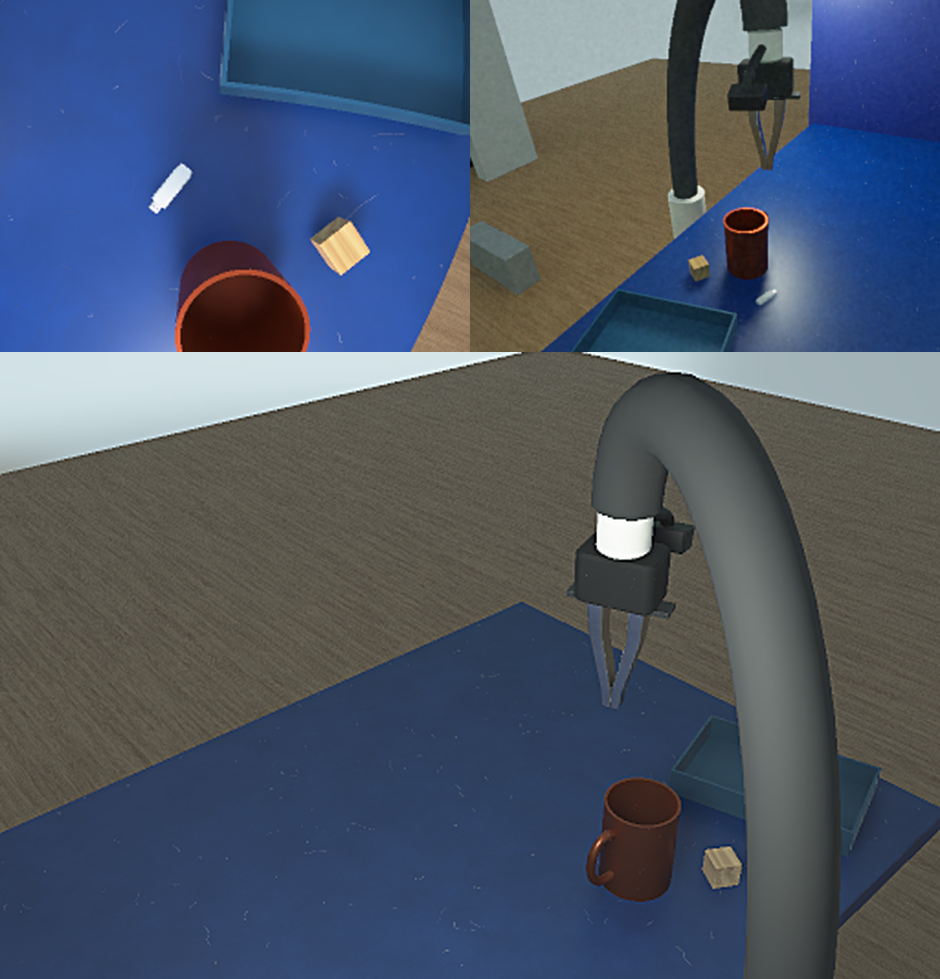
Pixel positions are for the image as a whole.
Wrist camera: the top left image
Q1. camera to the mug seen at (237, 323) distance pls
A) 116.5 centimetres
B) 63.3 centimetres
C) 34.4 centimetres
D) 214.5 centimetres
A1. C

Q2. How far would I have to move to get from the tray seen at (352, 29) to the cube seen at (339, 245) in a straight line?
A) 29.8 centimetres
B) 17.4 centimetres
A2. B

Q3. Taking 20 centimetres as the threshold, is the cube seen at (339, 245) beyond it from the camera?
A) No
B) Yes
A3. B

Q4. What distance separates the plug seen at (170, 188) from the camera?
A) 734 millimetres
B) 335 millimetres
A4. B

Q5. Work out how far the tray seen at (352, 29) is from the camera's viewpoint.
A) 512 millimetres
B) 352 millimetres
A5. B

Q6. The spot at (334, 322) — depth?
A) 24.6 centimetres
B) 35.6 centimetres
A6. B

